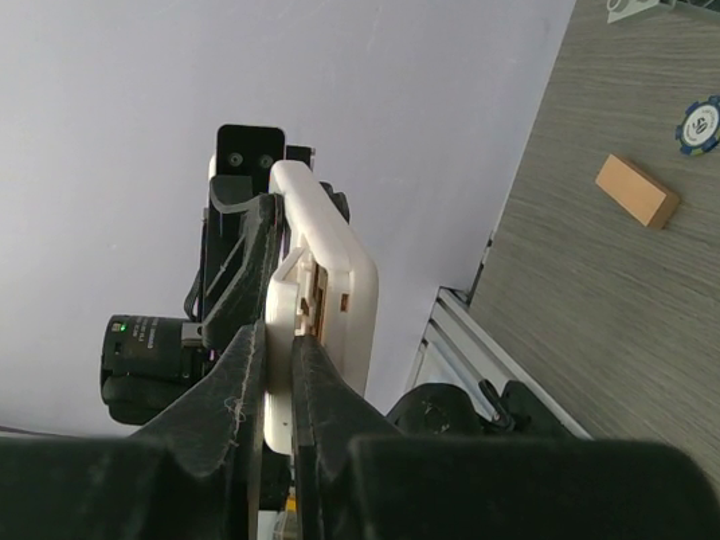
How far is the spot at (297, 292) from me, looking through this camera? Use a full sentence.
From where the picture was taken, the spot at (297, 292) is about 0.140 m away.
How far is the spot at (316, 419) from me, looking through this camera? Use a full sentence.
From where the picture was taken, the spot at (316, 419) is about 0.089 m away.
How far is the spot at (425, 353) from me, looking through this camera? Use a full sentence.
From where the picture was taken, the spot at (425, 353) is about 0.763 m away.
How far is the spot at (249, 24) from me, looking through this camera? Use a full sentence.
From where the picture was taken, the spot at (249, 24) is about 0.604 m away.
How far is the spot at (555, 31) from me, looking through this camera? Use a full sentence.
From where the picture was taken, the spot at (555, 31) is about 0.670 m away.
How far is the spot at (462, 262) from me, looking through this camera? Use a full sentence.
From where the picture was taken, the spot at (462, 262) is about 0.755 m away.
